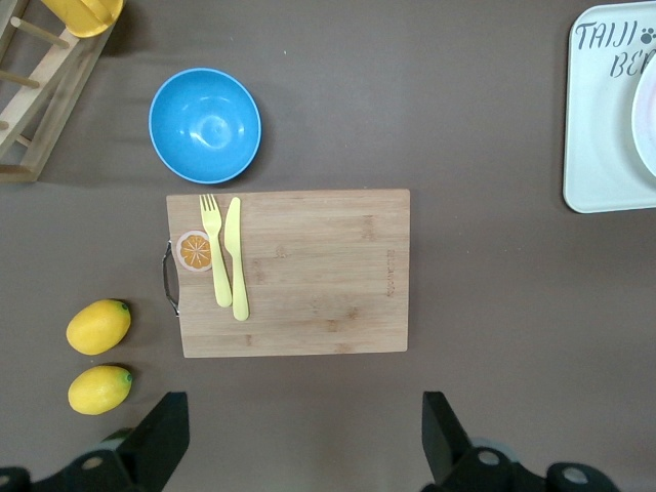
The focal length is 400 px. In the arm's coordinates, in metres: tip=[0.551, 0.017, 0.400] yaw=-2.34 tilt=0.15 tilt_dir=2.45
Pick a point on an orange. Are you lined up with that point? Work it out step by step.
Orange: pixel (195, 255)
Where the gripper would land: (320, 228)
Error right in the picture ≈ -0.172 m
Error up in the picture ≈ -0.033 m
Picture right, in the arm's axes = (cos(yaw), sin(yaw)) = (cos(-2.34), sin(-2.34)) = (-0.696, -0.718)
Picture up, in the arm's axes = (-sin(yaw), cos(yaw)) = (0.718, -0.696)
Move = error right × picture right + error up × picture up = -0.172 × (-0.696, -0.718) + (-0.033) × (0.718, -0.696) = (0.096, 0.146) m
Target = tip + move = (0.551, 0.017) + (0.096, 0.146) = (0.647, 0.163) m
Length of the move = √(0.096² + 0.146²) = 0.175 m
Lined up (within 0.02 m)? 0.175 ≥ 0.02, so no
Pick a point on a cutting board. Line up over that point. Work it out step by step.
Cutting board: pixel (326, 253)
Where the gripper would land: (320, 228)
Error right in the picture ≈ 0.009 m
Error up in the picture ≈ -0.035 m
Picture right, in the arm's axes = (cos(yaw), sin(yaw)) = (cos(-2.34), sin(-2.34)) = (-0.696, -0.718)
Picture up, in the arm's axes = (-sin(yaw), cos(yaw)) = (0.718, -0.696)
Move = error right × picture right + error up × picture up = 0.009 × (-0.696, -0.718) + (-0.035) × (0.718, -0.696) = (-0.031, 0.018) m
Target = tip + move = (0.551, 0.017) + (-0.031, 0.018) = (0.520, 0.035) m
Length of the move = √((-0.031)² + 0.018²) = 0.036 m
Lined up before the move (within 0.02 m)? 0.036 ≥ 0.02, so no
